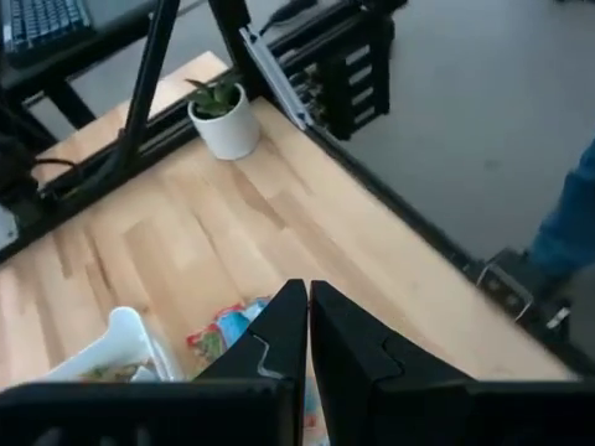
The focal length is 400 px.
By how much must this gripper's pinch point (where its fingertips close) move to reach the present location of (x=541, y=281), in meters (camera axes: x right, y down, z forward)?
(0.185, 0.026, 0.212)

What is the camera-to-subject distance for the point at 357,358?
0.065 meters

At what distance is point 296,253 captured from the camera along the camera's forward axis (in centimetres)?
43.8

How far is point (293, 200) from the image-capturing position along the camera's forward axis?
1.570 ft

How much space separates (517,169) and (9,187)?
1.467 m

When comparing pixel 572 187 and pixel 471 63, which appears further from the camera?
pixel 471 63

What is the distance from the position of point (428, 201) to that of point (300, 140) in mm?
1001

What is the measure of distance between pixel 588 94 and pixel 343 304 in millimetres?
1849

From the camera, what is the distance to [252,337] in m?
0.072

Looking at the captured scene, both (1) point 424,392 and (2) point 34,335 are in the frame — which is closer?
(1) point 424,392

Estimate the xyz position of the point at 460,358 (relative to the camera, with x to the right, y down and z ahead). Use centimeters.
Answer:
(13.8, 11.6, 35.0)

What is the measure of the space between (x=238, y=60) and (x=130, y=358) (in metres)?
0.392

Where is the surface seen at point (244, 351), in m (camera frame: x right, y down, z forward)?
(-0.009, 0.021, 0.066)

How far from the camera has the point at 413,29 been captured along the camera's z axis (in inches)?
76.64

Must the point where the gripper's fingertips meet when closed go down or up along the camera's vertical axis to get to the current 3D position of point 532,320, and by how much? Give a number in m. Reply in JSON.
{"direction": "down", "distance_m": 0.059}

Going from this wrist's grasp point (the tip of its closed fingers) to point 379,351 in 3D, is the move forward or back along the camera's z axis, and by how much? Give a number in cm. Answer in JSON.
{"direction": "back", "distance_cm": 4.2}

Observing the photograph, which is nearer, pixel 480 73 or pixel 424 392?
pixel 424 392

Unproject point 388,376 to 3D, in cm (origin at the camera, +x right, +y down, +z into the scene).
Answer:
(1.3, 2.2, 5.9)

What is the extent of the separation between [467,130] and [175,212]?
4.459ft

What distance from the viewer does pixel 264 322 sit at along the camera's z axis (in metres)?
0.078

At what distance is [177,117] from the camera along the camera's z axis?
0.592 meters

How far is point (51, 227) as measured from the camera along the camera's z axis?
0.533 m

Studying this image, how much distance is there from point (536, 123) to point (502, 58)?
382mm

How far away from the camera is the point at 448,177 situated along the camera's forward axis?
146.0cm

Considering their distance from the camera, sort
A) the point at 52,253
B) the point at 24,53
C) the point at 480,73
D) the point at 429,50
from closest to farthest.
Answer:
the point at 52,253 < the point at 24,53 < the point at 480,73 < the point at 429,50

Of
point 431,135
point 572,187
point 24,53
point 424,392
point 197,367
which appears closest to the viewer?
point 424,392

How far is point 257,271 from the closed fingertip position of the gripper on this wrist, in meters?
0.331
